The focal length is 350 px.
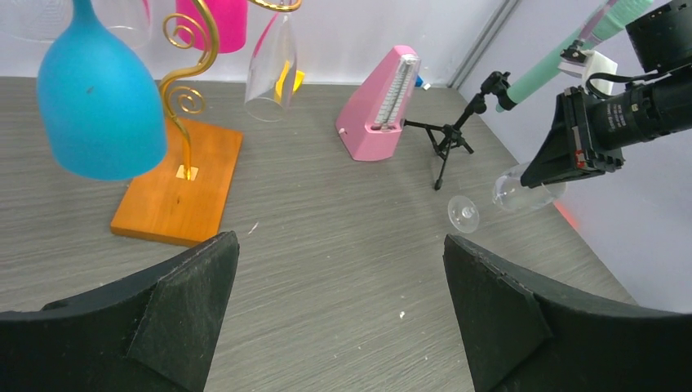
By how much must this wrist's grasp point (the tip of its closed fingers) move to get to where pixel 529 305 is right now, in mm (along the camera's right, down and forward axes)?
(45, 7, -69)

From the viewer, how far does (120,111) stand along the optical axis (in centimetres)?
24.1

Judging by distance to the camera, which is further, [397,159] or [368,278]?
[397,159]

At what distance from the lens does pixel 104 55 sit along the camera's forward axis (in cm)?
22.5

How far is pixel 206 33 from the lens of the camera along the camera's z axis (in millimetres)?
370

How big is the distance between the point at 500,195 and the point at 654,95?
212 mm

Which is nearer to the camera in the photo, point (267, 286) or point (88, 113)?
point (88, 113)

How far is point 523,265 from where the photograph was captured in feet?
2.110

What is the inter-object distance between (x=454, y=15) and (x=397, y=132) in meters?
0.389

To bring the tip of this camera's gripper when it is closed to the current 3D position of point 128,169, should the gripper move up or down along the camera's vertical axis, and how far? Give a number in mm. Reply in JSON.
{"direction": "up", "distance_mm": 40}

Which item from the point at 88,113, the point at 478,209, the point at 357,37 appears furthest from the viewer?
the point at 357,37

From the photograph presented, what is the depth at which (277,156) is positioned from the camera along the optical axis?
599mm

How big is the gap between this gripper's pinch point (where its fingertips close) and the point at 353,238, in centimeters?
40.1

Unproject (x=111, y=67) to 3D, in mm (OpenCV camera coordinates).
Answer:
(-154, -85, 228)

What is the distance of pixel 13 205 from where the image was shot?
406 mm

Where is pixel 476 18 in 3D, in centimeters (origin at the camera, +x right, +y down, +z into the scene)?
(32.1, -43.6, 85.7)

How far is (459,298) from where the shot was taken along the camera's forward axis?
128mm

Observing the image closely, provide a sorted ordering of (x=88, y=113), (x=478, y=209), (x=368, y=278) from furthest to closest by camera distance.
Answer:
(x=478, y=209), (x=368, y=278), (x=88, y=113)

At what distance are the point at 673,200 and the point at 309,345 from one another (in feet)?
2.322

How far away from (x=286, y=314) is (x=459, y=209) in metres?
0.392

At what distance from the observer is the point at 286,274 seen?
1.549ft

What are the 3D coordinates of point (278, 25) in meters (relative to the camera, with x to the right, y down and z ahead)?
(-0.070, -0.179, 0.367)

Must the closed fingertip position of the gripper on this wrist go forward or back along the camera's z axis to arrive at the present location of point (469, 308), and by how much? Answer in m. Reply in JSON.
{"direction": "back", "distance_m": 0.031}

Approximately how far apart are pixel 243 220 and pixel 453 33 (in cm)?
70.4

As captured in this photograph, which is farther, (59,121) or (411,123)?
(411,123)

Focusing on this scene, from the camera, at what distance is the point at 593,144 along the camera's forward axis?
0.385 m

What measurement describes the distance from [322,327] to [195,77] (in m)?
0.496
